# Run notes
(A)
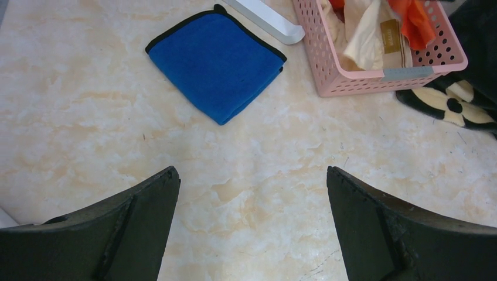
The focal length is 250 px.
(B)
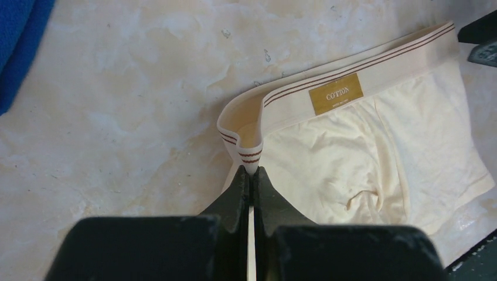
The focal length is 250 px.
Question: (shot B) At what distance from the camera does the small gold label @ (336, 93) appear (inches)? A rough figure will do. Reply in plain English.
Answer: Estimated at 9 in.

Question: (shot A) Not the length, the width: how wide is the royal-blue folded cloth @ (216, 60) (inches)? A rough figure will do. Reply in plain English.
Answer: About 6 in.

